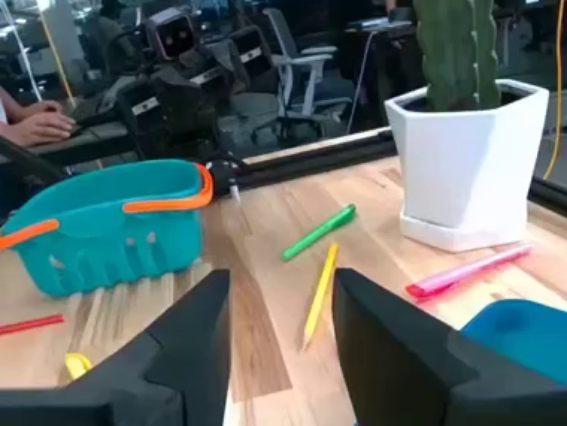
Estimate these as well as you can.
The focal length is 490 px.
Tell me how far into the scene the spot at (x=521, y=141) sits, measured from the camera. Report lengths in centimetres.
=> About 44.5 centimetres.
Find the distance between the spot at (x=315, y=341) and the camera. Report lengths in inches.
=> About 15.5 inches.
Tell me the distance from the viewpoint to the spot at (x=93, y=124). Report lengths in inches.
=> About 47.2 inches.
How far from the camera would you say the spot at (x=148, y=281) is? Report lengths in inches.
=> About 20.6 inches.
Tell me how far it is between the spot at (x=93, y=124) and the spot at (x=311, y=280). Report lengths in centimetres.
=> About 93.2 centimetres.
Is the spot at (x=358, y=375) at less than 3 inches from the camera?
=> No.
